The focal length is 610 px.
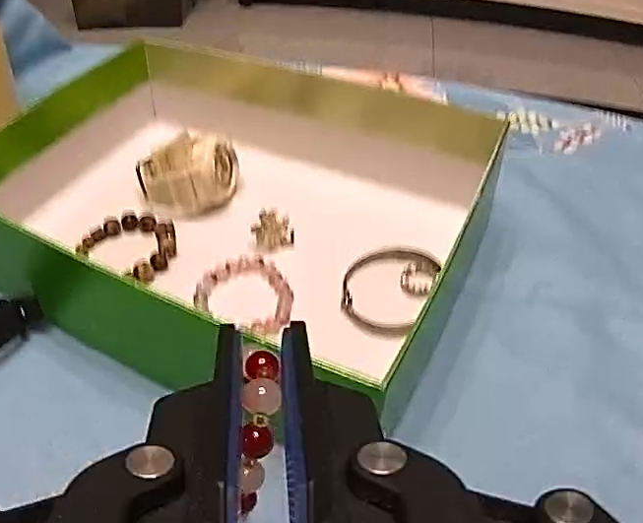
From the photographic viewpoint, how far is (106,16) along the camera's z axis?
1.697 metres

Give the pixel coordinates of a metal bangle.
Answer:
(389, 291)

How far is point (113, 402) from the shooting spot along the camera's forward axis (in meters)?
0.278

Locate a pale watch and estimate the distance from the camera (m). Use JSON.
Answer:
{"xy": [189, 169], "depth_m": 0.360}

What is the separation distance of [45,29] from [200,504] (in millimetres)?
578

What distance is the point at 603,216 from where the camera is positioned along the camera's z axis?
1.284 ft

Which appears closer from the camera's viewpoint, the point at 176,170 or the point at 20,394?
the point at 20,394

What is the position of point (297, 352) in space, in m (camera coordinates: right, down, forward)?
(-0.004, 0.017, 0.114)

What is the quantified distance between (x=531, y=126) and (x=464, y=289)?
20.8 cm

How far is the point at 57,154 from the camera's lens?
38.0cm

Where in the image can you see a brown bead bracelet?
(128, 243)

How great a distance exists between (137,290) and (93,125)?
0.219 metres

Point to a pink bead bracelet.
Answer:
[243, 295]

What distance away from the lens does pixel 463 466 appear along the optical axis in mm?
260

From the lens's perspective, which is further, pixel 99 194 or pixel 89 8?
pixel 89 8

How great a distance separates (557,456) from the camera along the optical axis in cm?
26.1

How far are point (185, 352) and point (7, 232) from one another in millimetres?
110

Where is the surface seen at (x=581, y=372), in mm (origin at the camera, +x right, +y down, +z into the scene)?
(137, 61, 297)

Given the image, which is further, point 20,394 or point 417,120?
point 417,120

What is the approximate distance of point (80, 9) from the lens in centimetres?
166.8

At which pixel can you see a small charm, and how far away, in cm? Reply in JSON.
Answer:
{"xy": [273, 228], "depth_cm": 35.8}

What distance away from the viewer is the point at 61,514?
0.069 m
